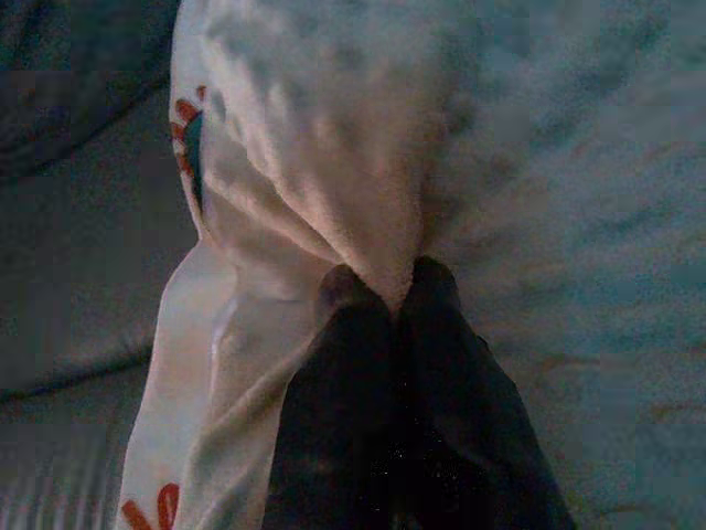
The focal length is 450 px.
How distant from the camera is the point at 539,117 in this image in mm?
112

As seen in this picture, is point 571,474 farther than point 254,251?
No

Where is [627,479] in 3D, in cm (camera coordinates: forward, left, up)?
(7.7, -4.7, -3.7)

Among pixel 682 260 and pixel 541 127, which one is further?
pixel 541 127

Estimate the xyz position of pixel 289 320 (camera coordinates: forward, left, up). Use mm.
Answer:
(97, 15, -12)

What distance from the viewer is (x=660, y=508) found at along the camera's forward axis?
0.242ft

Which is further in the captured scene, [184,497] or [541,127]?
[541,127]

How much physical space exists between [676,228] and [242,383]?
3.73 inches

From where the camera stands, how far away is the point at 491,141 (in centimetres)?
11.0

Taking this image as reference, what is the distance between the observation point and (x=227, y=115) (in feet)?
0.410

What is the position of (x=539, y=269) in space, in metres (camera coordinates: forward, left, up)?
(0.100, -0.041, -0.001)

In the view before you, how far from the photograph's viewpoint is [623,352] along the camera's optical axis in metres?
0.085

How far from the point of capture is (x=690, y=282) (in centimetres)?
8.6

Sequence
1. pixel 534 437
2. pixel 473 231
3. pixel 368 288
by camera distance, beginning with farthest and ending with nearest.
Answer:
pixel 473 231 → pixel 368 288 → pixel 534 437

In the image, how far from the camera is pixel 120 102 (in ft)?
1.579

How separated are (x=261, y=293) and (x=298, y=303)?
1.2cm

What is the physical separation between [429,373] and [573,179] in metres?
0.069

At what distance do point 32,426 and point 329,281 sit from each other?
1.254 ft

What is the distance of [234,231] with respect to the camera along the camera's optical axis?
0.388 feet

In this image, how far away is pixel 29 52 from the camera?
451mm

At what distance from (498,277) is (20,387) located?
1.451 ft

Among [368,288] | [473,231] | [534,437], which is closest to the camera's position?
[534,437]

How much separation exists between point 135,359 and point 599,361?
307 millimetres
